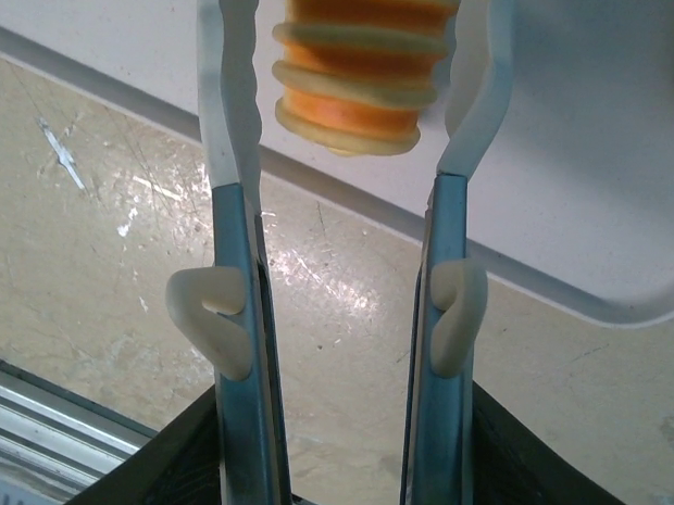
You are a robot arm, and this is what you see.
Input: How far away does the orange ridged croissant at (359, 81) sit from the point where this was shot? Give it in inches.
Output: 4.9
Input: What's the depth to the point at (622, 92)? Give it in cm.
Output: 17.1
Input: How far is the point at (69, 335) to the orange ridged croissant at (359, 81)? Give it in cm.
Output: 23.5
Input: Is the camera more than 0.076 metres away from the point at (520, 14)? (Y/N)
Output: Y
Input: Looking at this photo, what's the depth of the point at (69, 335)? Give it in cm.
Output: 25.5
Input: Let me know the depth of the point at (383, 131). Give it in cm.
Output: 13.1
